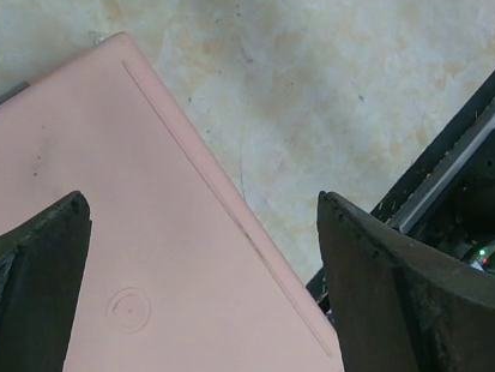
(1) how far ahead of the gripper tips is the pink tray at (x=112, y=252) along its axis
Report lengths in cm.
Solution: 4.0
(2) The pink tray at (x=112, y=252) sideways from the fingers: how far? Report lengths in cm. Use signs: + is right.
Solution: -5.1
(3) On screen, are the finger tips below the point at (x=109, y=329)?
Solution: no
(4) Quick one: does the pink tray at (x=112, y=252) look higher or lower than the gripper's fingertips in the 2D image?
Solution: lower
